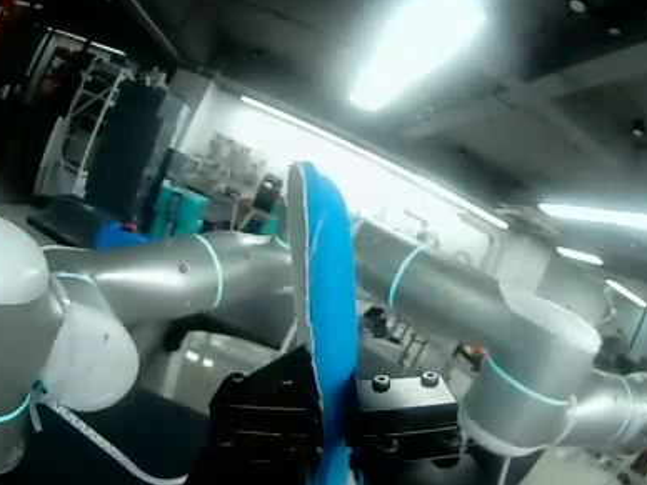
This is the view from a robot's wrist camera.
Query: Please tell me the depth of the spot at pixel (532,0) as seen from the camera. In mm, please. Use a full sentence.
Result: The distance from the camera to the spot at pixel (532,0) is 1705 mm.
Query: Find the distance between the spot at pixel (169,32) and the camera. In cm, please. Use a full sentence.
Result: The spot at pixel (169,32) appears at a camera distance of 425.8 cm.
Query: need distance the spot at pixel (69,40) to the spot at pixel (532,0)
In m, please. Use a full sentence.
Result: The actual distance between the spot at pixel (69,40) and the spot at pixel (532,0) is close to 5.278 m.
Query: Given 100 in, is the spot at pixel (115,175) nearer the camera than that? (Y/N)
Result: Y
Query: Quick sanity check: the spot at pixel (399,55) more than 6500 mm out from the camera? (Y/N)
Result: N
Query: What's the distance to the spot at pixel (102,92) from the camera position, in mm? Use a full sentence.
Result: Measured from the camera, the spot at pixel (102,92) is 3282 mm away.
